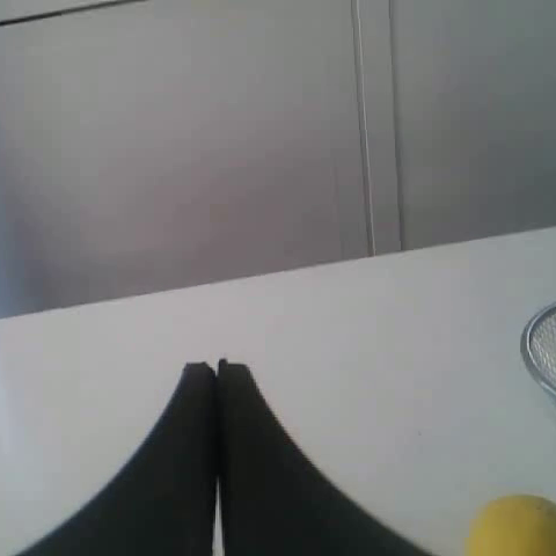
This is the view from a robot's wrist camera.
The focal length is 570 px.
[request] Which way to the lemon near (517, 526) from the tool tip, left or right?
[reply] right
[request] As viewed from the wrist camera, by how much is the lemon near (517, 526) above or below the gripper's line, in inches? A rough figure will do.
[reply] down by 6 inches
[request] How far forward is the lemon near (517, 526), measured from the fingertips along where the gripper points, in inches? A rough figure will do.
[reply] about 4 inches
